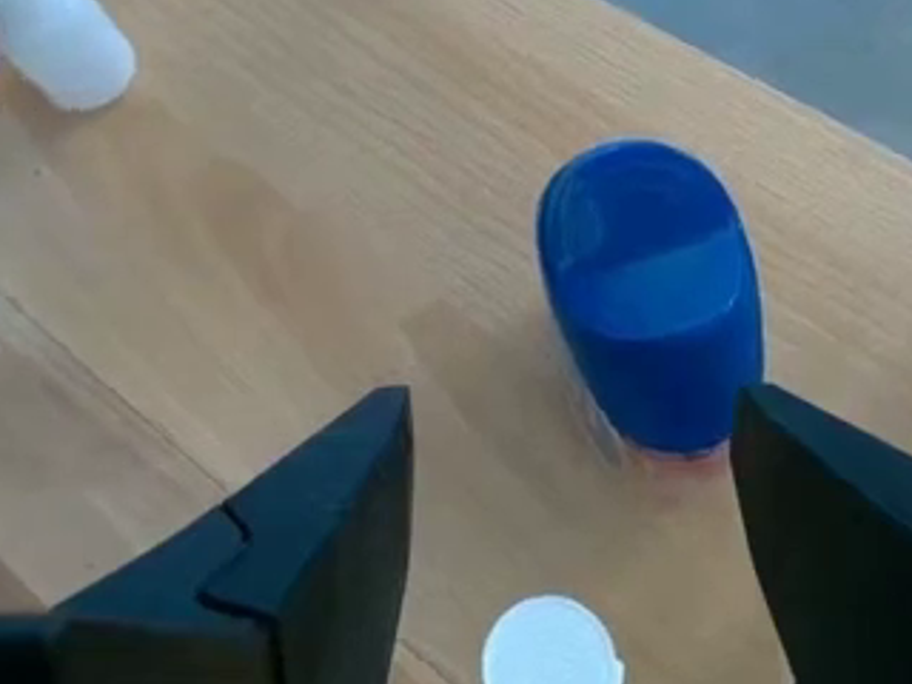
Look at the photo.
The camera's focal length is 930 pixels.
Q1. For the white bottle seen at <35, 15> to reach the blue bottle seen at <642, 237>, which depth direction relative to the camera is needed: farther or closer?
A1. Closer

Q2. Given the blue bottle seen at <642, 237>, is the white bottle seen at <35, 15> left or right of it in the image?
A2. Left

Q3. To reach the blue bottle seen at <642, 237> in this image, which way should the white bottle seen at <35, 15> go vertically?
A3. Down

